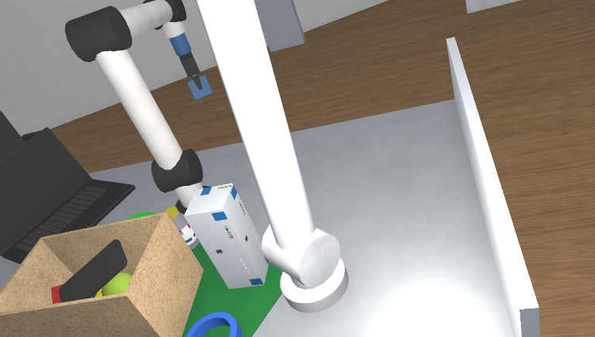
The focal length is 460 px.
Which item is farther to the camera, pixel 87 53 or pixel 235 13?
pixel 87 53

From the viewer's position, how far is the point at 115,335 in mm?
809

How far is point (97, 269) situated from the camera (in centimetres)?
85.9

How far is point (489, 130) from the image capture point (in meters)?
2.085

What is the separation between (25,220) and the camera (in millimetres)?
1350

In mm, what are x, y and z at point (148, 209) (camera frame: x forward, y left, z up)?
(1266, 407, -110)

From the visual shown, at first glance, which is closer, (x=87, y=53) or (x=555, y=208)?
(x=87, y=53)

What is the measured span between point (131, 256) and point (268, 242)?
353 mm

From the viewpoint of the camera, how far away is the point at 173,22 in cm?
132.9

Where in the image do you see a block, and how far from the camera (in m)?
(198,91), 1.447 m

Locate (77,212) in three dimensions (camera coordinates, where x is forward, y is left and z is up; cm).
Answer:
(135.5, 64.0, -12.7)

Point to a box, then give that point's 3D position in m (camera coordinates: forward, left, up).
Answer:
(228, 235), at (0.826, 0.123, -0.120)

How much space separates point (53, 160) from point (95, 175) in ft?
0.493

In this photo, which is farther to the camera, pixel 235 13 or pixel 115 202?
pixel 115 202

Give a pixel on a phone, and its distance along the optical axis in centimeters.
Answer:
(94, 273), 85.6 centimeters

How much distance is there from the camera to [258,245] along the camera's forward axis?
905mm

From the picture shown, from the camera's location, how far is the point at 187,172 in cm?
107.0

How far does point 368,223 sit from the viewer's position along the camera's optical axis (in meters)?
0.944

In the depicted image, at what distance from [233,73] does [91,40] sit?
443 mm

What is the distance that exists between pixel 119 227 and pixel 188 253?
145 mm
